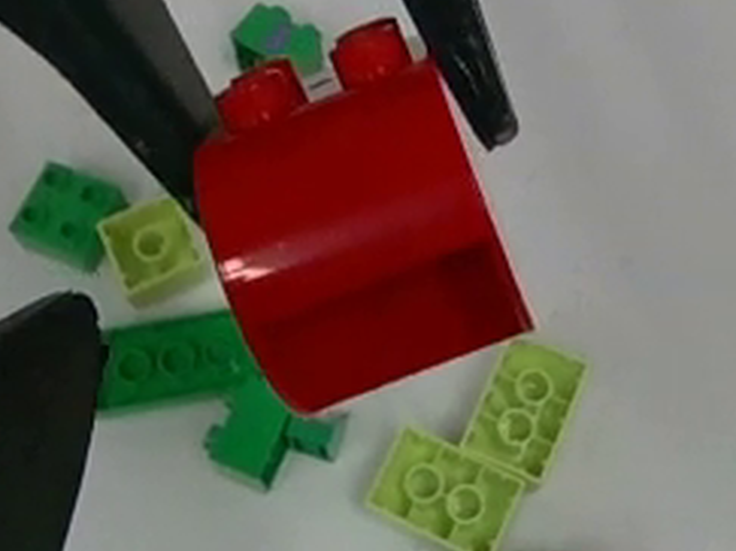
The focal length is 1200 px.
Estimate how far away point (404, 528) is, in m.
0.426
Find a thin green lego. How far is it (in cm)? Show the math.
Position in the image: (516, 425)
Edge pixels: (499, 464), (554, 349)
Apparent span = √((554 - 499)² + (464 - 349)²) = 127 px
Physical span ≈ 4.6 cm
Depth = focal length × physical span / apparent span = 1200 × 4.6 / 127 = 43.5 cm
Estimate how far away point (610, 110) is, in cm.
50.2
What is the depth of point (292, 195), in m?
0.140
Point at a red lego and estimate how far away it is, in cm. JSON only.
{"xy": [343, 210], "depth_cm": 13.8}
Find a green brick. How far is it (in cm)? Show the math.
Position in the image: (437, 491)
Edge pixels: (386, 465), (508, 526)
Apparent span = √((508 - 386)² + (526 - 465)²) = 136 px
Physical span ≈ 4.7 cm
Depth = focal length × physical span / apparent span = 1200 × 4.7 / 136 = 41.5 cm
